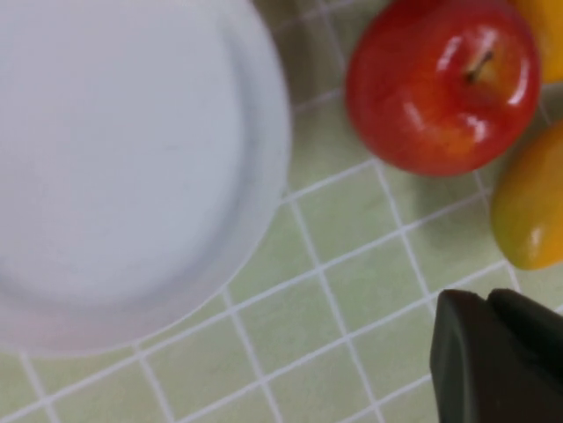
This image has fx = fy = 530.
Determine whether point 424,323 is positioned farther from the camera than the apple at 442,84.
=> yes
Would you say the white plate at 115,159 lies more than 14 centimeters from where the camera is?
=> yes
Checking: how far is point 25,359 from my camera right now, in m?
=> Close to 0.249 meters.
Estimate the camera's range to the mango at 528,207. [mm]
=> About 241 millimeters from the camera.
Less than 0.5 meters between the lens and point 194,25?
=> yes
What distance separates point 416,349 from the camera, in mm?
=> It's roughly 277 millimeters from the lens.
